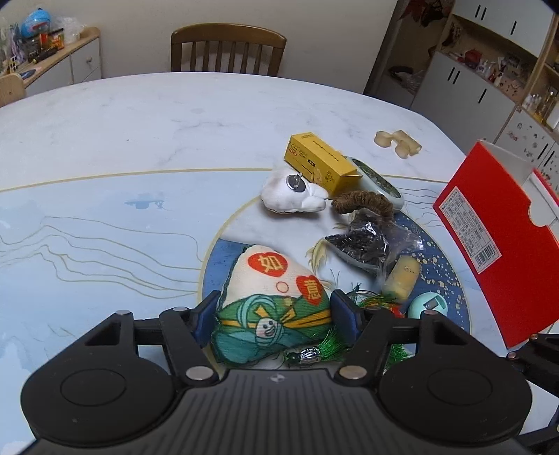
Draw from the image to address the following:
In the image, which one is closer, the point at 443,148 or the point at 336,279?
the point at 336,279

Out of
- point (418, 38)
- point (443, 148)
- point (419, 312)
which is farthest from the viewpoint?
point (418, 38)

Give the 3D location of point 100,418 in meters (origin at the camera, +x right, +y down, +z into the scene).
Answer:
(-0.039, 0.041, 0.036)

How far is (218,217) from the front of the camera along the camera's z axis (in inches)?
8.45

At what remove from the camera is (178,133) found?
28.0 cm

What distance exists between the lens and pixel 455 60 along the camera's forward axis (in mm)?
1559

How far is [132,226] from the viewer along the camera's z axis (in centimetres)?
19.1

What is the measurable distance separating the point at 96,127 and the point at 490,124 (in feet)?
7.676

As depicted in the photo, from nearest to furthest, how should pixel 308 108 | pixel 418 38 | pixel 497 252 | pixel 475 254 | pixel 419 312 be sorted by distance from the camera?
pixel 419 312, pixel 497 252, pixel 475 254, pixel 308 108, pixel 418 38

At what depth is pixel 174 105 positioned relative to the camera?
1.058 feet

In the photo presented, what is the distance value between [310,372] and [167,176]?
0.225m

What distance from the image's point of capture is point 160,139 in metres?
0.268

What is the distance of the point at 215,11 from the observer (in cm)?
74.5

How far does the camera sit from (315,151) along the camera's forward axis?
0.249 metres

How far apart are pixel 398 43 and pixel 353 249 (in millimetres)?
3190

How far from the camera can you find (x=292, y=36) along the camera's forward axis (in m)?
0.916

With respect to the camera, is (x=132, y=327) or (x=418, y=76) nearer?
(x=132, y=327)

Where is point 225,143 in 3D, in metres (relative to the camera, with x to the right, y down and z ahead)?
(-0.059, -0.102, 0.283)

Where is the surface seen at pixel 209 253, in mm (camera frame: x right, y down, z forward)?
(-51, 15, 192)

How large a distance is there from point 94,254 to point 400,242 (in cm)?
24.8

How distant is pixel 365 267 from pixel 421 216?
0.137 m

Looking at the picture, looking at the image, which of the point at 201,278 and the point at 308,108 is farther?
the point at 308,108

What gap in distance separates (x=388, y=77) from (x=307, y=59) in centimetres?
206.4
